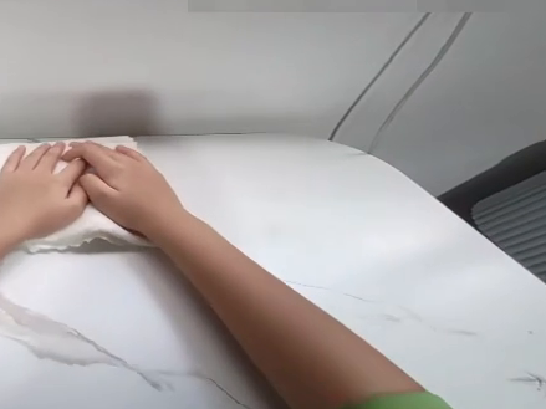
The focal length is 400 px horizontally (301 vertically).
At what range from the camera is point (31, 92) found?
1.319ft

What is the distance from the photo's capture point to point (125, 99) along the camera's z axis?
48.1cm

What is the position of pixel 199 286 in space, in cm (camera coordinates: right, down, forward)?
(-3.7, 7.8, 32.9)

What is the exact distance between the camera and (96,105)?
461mm

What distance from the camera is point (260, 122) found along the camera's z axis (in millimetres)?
603

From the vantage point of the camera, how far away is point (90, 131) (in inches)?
18.63

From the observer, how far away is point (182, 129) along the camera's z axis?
1.793 feet

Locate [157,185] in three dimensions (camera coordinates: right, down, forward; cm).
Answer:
(-7.4, -2.2, 38.0)

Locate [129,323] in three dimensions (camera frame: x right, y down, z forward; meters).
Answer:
(-0.081, 0.119, 0.315)

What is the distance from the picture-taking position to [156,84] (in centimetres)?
50.0

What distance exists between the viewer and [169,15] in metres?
0.48

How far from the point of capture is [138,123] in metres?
0.51
